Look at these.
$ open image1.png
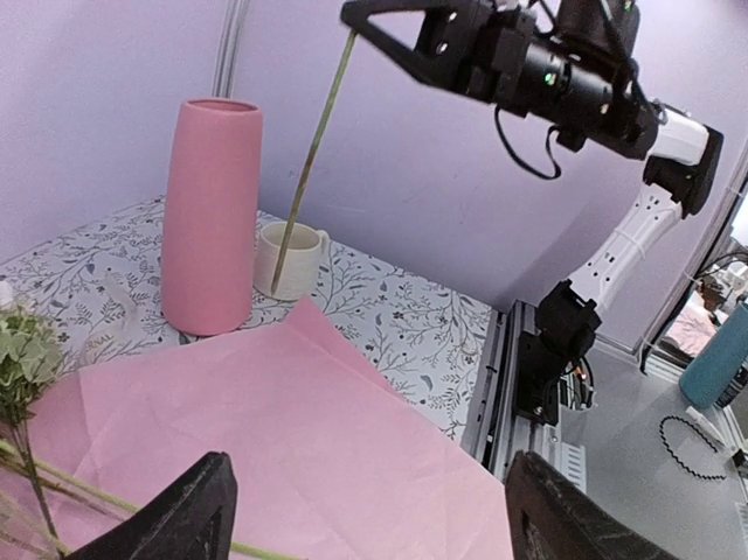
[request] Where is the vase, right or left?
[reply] left
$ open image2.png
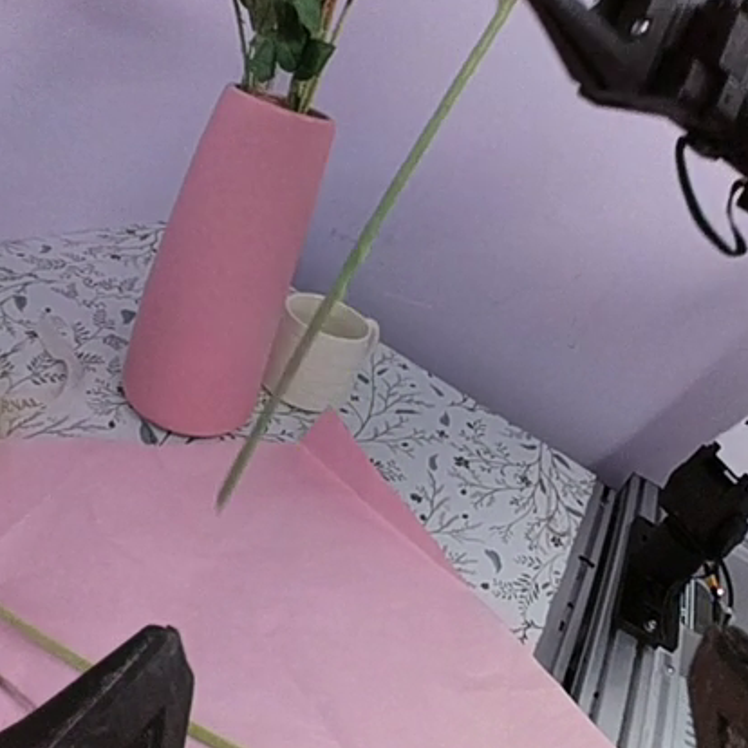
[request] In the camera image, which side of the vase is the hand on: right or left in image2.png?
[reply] right
